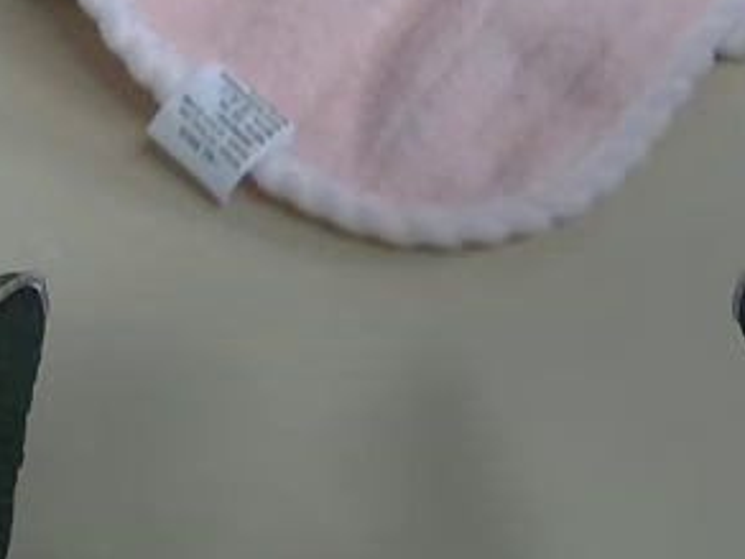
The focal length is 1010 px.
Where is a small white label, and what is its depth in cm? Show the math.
Location: (215, 126)
Opposite edges: (177, 92), (256, 165)
Size in the image = √((256 − 177)² + (165 − 92)²) = 108 px
Physical size ≈ 2.3 cm
Depth = focal length × physical size ÷ size in the image = 1010 × 2.3 ÷ 108 = 21.5 cm
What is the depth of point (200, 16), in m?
0.228
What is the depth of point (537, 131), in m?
0.212
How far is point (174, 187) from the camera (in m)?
0.215
